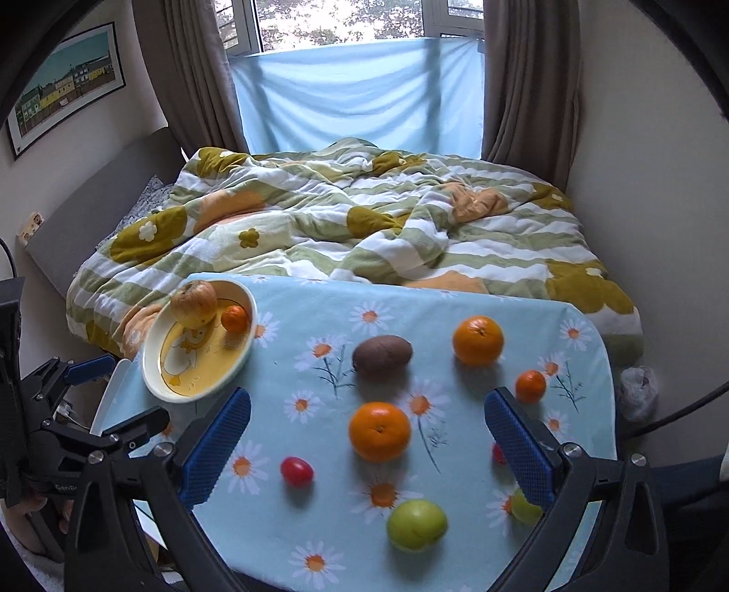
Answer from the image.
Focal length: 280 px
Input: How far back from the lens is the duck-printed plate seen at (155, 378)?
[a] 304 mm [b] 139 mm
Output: a
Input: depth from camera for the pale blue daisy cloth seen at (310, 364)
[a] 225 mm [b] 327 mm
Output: b
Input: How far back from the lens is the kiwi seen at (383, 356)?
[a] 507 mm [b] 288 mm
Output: b
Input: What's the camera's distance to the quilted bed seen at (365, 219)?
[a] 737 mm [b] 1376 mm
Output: a
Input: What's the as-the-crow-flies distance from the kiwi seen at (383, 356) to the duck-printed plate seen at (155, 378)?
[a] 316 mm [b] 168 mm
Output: a
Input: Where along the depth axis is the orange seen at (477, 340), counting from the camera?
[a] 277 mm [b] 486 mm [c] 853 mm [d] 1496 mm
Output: a
